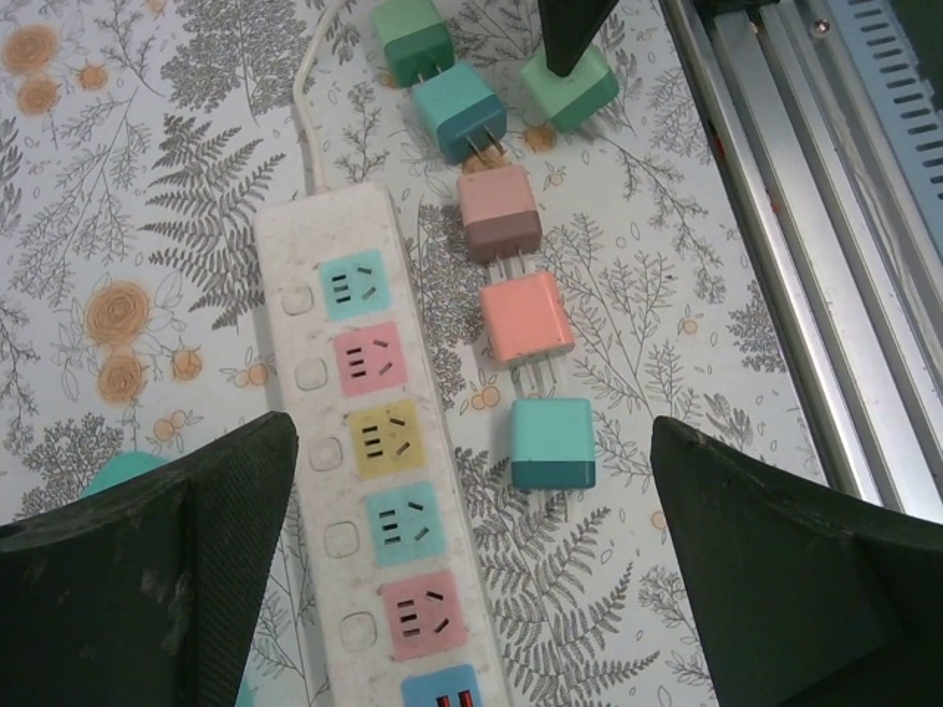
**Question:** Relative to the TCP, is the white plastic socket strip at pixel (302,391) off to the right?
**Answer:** No

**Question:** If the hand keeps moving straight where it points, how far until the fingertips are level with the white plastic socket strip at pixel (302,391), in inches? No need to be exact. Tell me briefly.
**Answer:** That'd be 4in.

